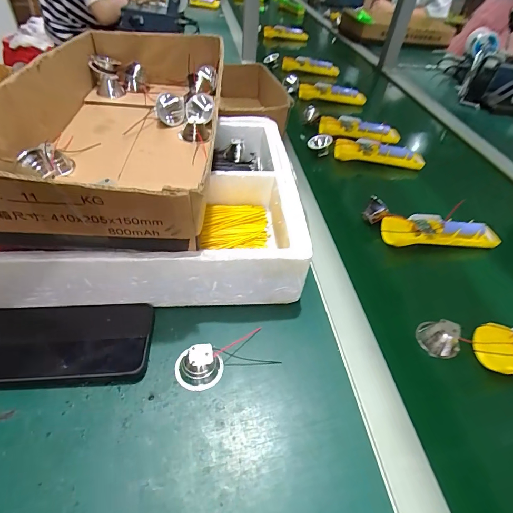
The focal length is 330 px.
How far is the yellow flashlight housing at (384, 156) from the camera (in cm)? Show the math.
Endpoints: (333, 148), (424, 160)
Actual size ~ 17.4 cm
Size in the image = sqrt((424 - 333)**2 + (160 - 148)**2) = 92 px
Distance = focal length * actual size / size in the image = 330 * 17.4 / 92 = 62.4 cm
